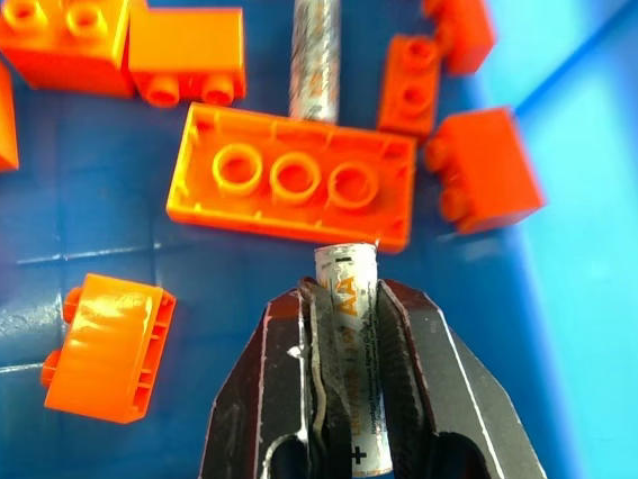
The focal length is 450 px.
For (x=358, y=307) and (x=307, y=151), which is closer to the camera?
(x=358, y=307)

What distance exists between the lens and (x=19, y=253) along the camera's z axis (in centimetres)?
11.6

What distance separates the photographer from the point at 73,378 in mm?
96

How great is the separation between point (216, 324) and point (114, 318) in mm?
26

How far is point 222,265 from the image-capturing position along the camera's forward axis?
12.0 cm

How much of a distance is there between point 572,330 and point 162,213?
114 millimetres

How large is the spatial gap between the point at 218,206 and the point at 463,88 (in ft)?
0.27

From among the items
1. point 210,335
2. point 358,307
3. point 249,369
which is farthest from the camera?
point 210,335

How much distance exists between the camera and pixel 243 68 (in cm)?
12.4

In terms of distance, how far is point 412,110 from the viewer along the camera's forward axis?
0.410 feet

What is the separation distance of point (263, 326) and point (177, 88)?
0.08m

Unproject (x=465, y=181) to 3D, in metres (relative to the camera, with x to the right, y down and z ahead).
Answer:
(0.038, -0.015, 0.119)

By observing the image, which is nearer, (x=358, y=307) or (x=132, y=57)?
(x=358, y=307)

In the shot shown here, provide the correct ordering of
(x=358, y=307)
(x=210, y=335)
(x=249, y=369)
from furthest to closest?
(x=210, y=335), (x=358, y=307), (x=249, y=369)

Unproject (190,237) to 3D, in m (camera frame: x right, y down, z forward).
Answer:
(-0.035, 0.000, 0.121)

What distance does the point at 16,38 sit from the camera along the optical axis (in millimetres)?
110

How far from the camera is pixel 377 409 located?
0.297ft

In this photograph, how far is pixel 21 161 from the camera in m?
0.12

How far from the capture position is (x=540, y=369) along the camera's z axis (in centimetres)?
11.8

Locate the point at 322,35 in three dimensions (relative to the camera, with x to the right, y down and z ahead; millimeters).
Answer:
(1, -59, 129)

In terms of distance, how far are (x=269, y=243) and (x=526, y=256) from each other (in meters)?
0.07

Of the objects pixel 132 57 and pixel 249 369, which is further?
pixel 132 57

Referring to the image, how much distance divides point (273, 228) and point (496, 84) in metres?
0.08
